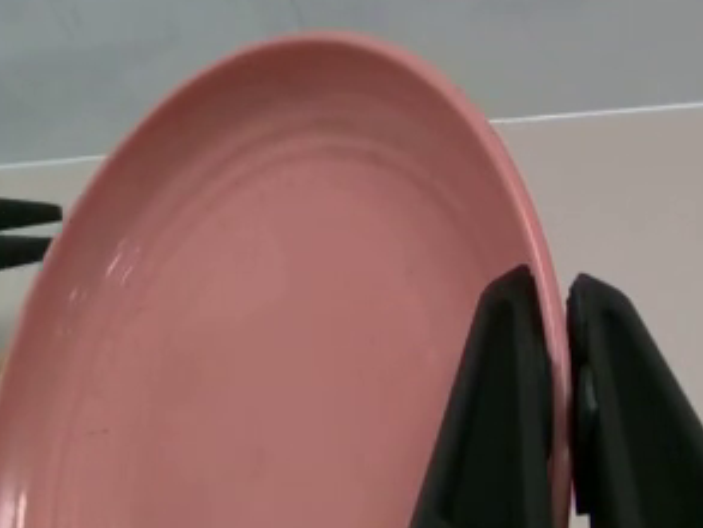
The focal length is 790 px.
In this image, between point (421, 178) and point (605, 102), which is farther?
point (605, 102)

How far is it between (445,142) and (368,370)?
0.045 m

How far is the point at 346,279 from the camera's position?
0.523ft

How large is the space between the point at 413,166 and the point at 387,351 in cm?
3.5

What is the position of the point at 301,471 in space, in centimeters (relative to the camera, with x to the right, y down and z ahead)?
(-1.0, 4.2, 15.8)

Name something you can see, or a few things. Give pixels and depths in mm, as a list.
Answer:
- pink plate (238, 390): 174 mm

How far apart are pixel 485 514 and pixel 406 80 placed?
0.284 feet

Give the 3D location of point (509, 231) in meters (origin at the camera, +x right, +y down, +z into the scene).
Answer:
(0.025, -0.005, 0.123)

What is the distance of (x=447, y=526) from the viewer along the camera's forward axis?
0.075 m

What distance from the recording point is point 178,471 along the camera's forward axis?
7.06 inches

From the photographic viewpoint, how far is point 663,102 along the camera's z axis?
727mm

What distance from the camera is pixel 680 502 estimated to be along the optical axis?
2.98 inches

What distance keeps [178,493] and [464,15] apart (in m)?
0.680

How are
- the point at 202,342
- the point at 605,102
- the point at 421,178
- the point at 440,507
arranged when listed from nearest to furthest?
the point at 440,507 < the point at 421,178 < the point at 202,342 < the point at 605,102

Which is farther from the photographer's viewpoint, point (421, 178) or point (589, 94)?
point (589, 94)

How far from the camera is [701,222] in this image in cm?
55.7

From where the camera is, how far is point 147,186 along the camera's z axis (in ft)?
0.627

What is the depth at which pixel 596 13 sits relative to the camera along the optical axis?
711 millimetres
